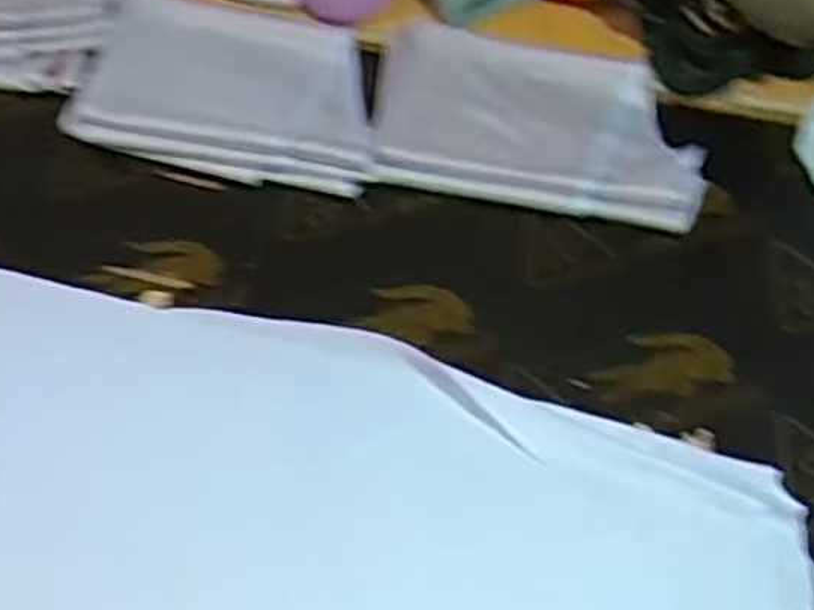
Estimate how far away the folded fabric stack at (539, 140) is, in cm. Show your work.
Endpoints: (376, 98), (704, 155)
Actual size ≈ 28.2 cm
Size in pixels = √((704 - 376)² + (155 - 98)²) = 333 px
Focal length ≈ 910 px
Distance from the camera = focal length · actual size / size in pixels = 910 · 28.2 / 333 = 77.1 cm
